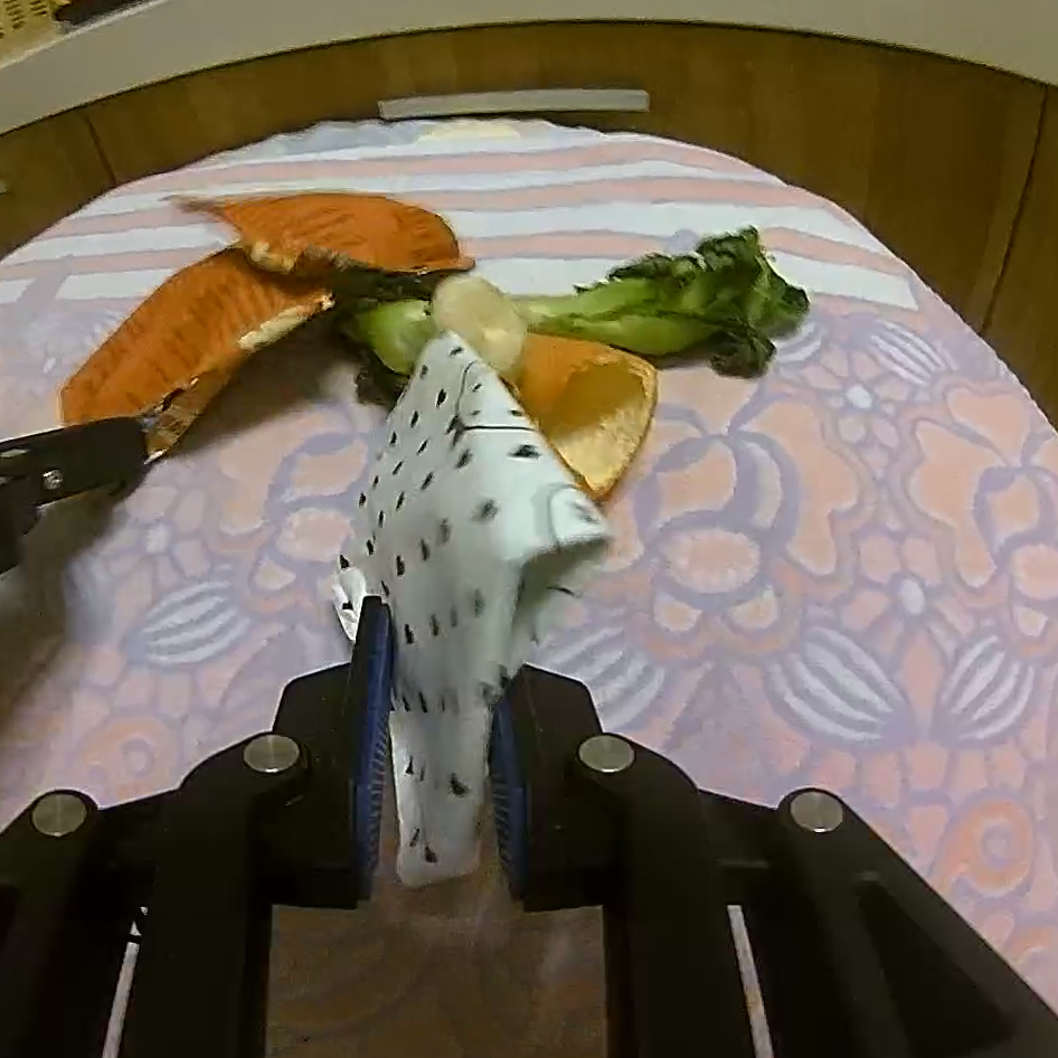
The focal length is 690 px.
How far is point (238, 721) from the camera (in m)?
0.146
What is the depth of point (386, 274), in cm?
19.2
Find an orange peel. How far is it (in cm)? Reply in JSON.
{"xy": [603, 413], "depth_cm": 15.7}
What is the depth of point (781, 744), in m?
0.119
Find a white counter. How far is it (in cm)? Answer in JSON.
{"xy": [441, 10], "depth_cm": 28.6}
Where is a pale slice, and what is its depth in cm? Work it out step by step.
Position in the image: (480, 318)
Edge pixels: (435, 292), (525, 346)
Size in the image = √((525 − 435)² + (346 − 292)²) = 105 px
True size ≈ 2.3 cm
Depth = focal length × true size ÷ size in the image = 690 × 2.3 ÷ 105 = 15.1 cm
